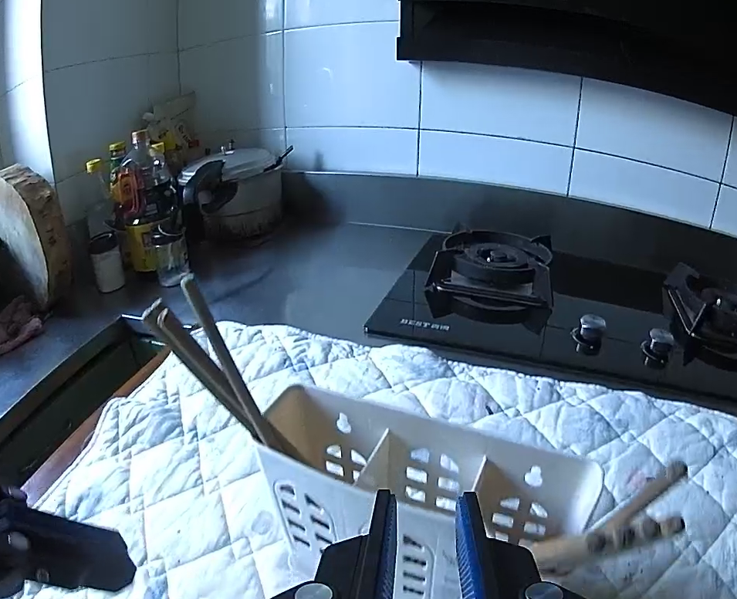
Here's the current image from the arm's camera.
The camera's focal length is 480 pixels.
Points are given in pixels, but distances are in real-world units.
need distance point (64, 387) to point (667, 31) Roughly 120.2 centimetres.
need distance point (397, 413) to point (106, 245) Roughly 79.6 centimetres.
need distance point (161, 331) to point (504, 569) Roughly 18.6 centimetres.
